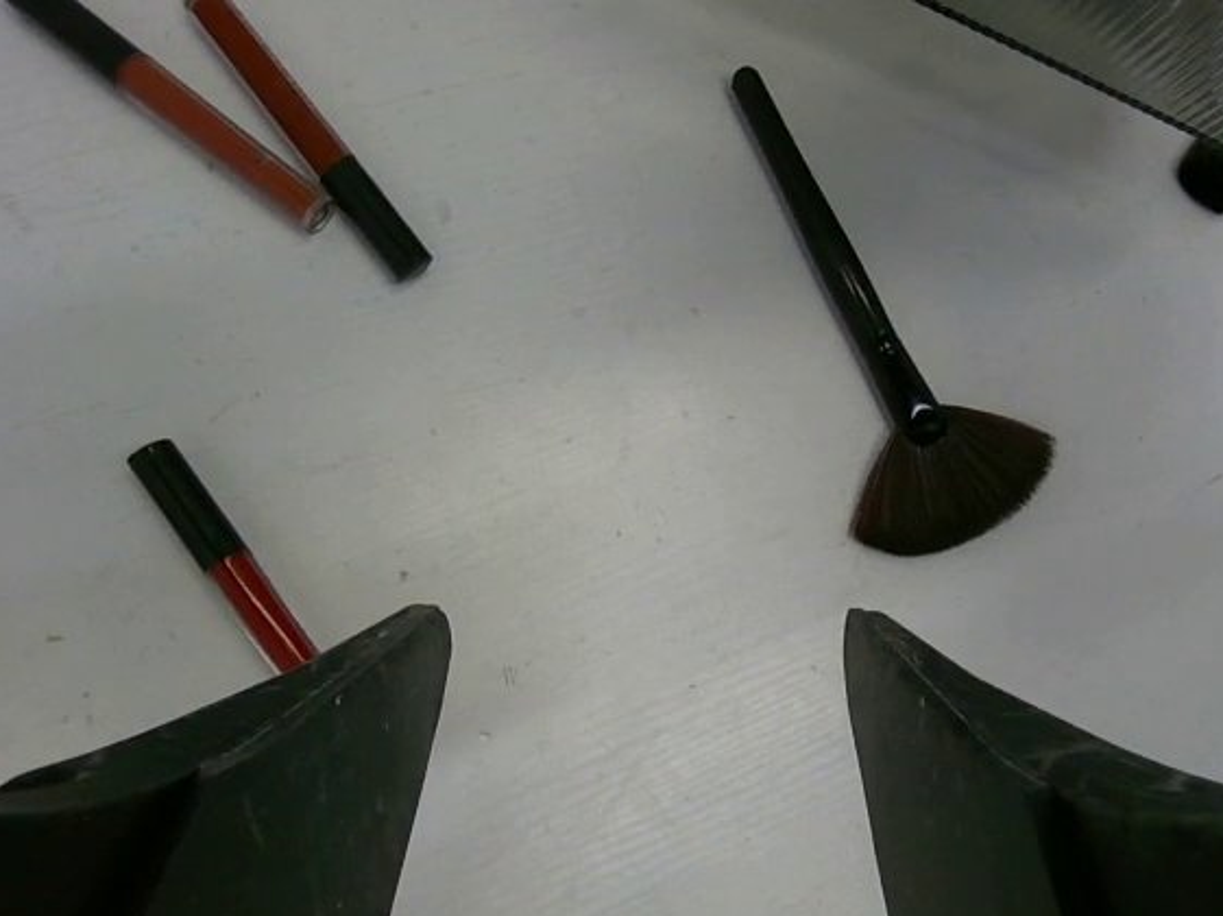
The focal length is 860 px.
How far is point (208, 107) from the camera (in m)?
0.251
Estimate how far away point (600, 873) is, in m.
0.271
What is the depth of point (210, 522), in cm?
24.2
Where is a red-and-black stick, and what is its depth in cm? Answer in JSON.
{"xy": [162, 469], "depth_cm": 23.9}
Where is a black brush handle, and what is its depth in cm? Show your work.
Position in the image: (903, 391)
Edges: (734, 77), (924, 428)
Size in the image = √((924 - 734)² + (428 - 77)²) = 399 px
Physical size ≈ 14.3 cm
Distance = focal length · physical size / size in the image = 860 · 14.3 / 399 = 30.8 cm
